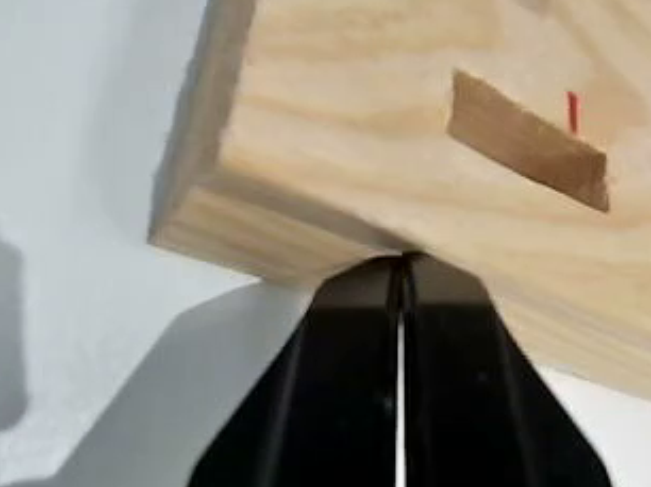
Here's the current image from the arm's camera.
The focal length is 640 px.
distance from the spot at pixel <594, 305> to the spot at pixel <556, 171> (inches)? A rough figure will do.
1

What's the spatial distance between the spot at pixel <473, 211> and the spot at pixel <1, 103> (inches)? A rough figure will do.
3

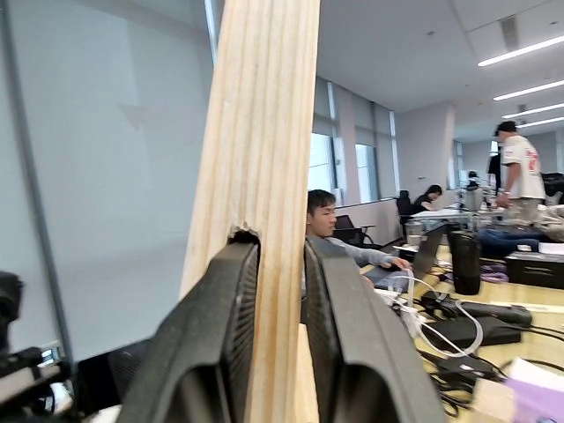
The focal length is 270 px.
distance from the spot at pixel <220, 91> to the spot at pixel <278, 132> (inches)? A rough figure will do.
1

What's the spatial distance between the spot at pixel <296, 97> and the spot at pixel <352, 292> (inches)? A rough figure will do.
3

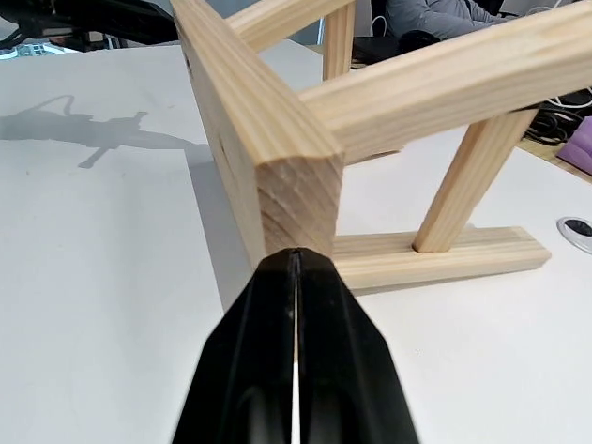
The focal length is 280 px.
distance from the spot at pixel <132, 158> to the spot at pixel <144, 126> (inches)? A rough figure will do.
3

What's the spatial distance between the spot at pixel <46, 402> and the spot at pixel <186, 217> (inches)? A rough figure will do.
6

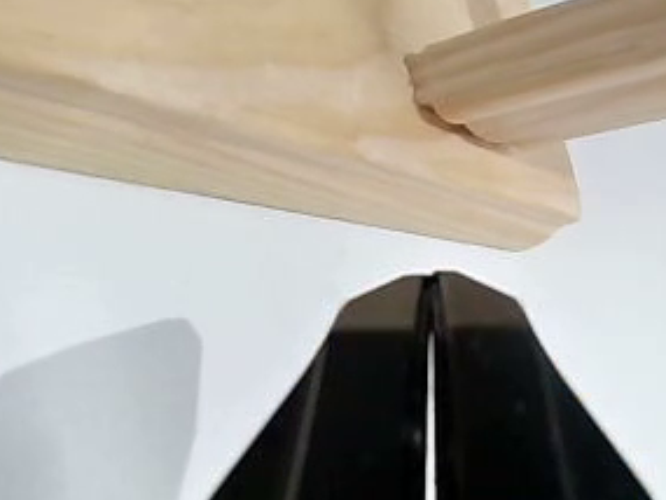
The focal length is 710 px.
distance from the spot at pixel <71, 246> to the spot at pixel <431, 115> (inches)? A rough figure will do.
3

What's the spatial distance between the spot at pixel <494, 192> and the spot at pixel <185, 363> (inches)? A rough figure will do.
3

